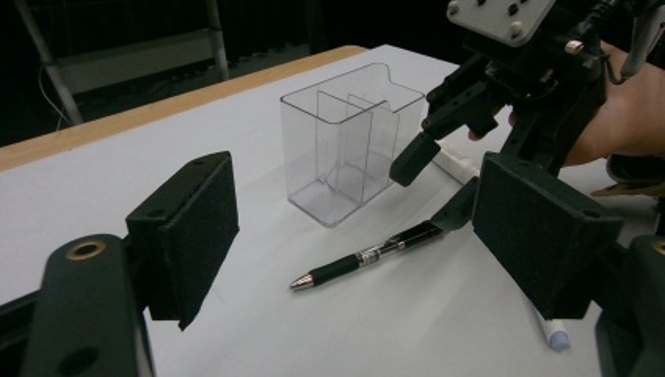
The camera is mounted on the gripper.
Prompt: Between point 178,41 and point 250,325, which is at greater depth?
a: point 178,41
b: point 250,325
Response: a

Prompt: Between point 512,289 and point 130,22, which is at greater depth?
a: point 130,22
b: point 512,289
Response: a

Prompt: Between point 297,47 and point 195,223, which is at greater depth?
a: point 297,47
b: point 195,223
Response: a

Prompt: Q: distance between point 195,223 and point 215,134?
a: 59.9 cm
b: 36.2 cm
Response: b

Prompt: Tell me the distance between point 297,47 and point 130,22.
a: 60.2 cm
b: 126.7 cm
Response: b

